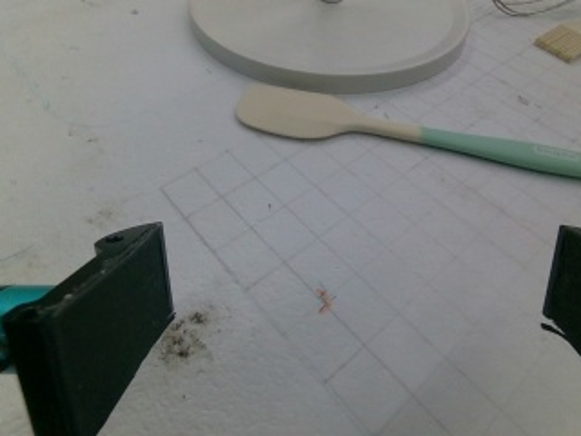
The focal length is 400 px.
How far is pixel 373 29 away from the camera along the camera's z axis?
10.56 inches

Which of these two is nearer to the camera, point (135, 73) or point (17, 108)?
point (17, 108)

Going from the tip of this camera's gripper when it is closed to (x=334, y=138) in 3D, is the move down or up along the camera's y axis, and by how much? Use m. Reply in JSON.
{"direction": "up", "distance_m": 0.051}

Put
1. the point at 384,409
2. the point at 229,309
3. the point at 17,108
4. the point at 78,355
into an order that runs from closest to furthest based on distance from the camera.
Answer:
the point at 78,355, the point at 384,409, the point at 229,309, the point at 17,108

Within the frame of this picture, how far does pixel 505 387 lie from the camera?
135 millimetres

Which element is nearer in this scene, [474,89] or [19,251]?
[19,251]

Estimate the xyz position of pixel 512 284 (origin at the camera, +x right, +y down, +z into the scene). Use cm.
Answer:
(9.4, 2.8, 16.0)

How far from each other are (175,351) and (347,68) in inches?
7.24

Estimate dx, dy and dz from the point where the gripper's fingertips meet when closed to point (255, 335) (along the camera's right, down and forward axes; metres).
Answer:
(-0.031, 0.037, 0.037)

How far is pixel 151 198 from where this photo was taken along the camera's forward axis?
19.0 centimetres

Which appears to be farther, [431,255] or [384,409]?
[431,255]

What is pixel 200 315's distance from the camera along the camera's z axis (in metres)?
0.155

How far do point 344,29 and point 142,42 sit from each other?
0.138 m

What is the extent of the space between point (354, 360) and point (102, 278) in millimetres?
100

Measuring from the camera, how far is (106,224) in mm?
181

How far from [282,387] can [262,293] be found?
3.7 centimetres

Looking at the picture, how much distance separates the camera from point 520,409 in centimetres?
13.1

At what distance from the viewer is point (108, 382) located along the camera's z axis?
0.071m

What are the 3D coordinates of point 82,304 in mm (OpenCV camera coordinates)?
(-33, 14, 65)

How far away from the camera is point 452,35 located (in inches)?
10.42

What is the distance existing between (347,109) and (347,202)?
66 mm

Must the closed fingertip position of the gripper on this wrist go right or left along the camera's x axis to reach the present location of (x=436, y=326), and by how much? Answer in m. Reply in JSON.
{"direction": "right", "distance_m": 0.039}

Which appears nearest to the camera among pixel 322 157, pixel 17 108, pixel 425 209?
pixel 425 209

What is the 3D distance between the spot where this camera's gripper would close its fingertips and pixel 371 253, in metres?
0.061

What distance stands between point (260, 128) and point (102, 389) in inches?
6.64

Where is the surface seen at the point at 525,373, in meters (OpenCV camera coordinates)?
(0.086, 0.057, 0.138)

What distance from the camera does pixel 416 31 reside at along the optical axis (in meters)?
0.267
